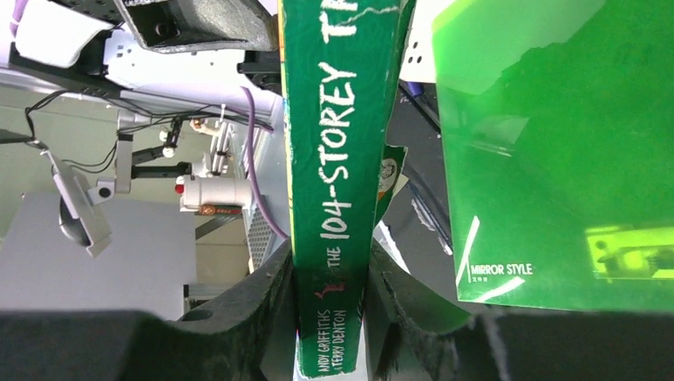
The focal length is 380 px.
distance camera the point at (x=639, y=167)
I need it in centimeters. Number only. 20.2
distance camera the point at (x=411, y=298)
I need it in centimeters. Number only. 8.1
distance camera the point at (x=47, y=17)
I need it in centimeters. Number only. 36.7
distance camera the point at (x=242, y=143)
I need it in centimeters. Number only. 110.5
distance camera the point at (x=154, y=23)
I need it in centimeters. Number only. 17.9
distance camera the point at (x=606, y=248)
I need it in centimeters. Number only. 21.3
